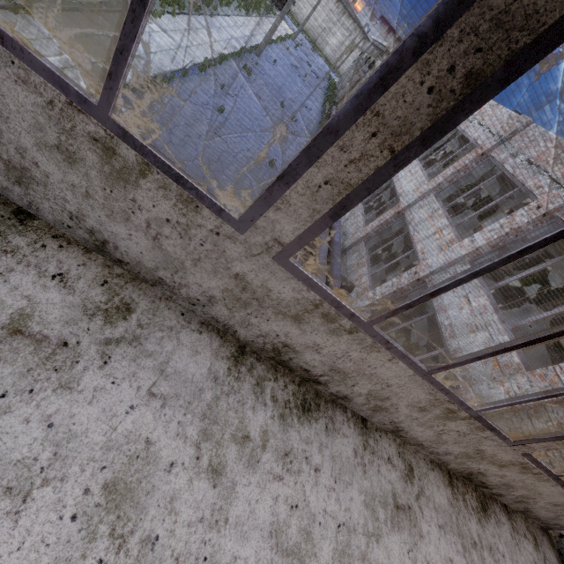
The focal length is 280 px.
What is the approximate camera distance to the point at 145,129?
996cm

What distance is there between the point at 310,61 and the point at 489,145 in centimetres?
4502

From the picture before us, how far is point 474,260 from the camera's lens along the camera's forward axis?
8.42m

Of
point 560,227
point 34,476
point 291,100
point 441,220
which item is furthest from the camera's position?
point 291,100

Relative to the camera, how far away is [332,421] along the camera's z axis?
7.95 ft

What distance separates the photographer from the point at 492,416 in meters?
5.78

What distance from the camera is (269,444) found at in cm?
192

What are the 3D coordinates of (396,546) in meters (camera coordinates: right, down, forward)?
(0.90, 2.08, 2.22)

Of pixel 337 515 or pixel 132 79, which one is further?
pixel 132 79

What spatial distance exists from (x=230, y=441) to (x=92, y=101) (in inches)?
74.5

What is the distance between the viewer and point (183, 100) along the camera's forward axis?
12672 mm

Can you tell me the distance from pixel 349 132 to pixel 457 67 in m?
0.38

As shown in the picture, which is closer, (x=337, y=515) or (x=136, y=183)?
(x=136, y=183)

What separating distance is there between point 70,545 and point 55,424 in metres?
0.47

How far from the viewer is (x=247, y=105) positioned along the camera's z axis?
57.3ft

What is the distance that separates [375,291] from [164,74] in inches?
515

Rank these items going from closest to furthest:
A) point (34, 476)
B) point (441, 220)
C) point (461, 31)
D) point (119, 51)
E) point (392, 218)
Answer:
1. point (461, 31)
2. point (119, 51)
3. point (34, 476)
4. point (441, 220)
5. point (392, 218)

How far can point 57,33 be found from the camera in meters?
9.34

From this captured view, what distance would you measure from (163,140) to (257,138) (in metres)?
7.11

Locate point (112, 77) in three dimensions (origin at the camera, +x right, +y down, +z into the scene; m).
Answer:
(-0.66, -0.80, 1.10)

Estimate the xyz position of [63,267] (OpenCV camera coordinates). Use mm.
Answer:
(-1240, -82, 1597)

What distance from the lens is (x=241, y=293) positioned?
181cm

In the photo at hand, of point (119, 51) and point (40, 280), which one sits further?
point (40, 280)
